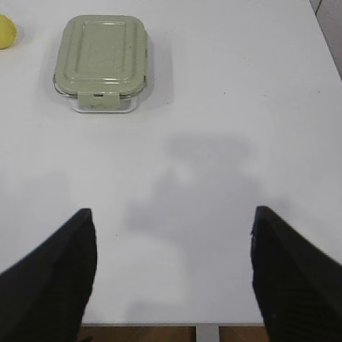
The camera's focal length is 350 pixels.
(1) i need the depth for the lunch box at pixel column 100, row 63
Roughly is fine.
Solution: 16 inches
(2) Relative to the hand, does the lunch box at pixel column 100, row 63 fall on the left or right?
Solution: Left
